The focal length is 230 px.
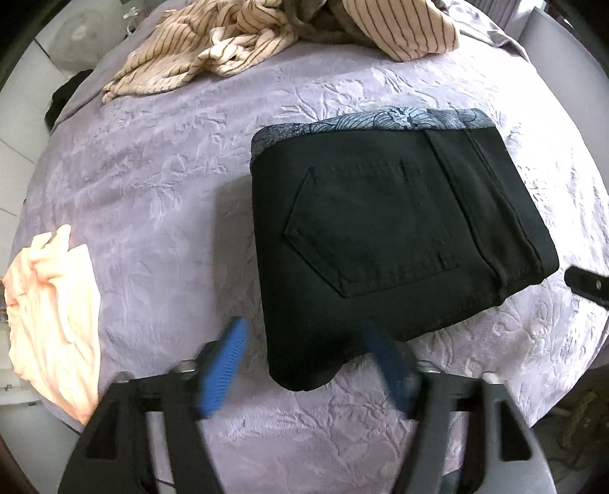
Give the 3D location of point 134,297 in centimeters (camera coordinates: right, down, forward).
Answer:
(-19.8, 4.2, 21.5)

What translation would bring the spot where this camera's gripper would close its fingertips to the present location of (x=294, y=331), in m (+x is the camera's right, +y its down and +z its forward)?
(-0.007, 0.012, 0.020)

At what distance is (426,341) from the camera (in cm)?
18.5

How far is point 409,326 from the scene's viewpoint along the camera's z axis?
148 mm

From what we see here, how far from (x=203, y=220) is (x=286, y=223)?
118 mm

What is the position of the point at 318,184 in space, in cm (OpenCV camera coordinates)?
(0.9, -5.7, 16.8)

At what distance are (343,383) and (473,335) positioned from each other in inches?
5.29

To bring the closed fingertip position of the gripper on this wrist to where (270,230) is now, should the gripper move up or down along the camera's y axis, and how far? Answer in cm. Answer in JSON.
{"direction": "up", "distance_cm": 5.7}

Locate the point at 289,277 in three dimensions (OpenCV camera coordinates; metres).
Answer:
(-0.011, 0.011, 0.157)

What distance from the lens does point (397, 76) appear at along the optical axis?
249 mm

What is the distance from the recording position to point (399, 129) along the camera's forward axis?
17.7 centimetres

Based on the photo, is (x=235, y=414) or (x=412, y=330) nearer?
(x=412, y=330)

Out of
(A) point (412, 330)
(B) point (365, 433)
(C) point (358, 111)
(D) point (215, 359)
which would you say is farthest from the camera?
(C) point (358, 111)

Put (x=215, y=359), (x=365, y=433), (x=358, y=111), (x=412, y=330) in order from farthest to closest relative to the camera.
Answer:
(x=358, y=111)
(x=365, y=433)
(x=412, y=330)
(x=215, y=359)

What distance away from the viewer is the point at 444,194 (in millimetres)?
166

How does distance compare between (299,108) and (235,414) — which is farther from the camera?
(299,108)

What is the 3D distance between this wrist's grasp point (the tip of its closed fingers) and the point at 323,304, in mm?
24

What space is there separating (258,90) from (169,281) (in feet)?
0.90

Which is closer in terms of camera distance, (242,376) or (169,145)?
(242,376)

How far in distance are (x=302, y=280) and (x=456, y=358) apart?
0.17 metres

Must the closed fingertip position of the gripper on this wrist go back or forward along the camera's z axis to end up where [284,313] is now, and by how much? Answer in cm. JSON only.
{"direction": "forward", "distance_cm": 2.5}

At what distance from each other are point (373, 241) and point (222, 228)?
151 millimetres

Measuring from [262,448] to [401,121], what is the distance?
34.6 cm

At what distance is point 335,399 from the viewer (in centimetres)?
18.8

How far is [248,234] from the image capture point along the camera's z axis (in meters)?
0.23

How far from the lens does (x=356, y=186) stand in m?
0.17

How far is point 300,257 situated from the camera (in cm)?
15.9
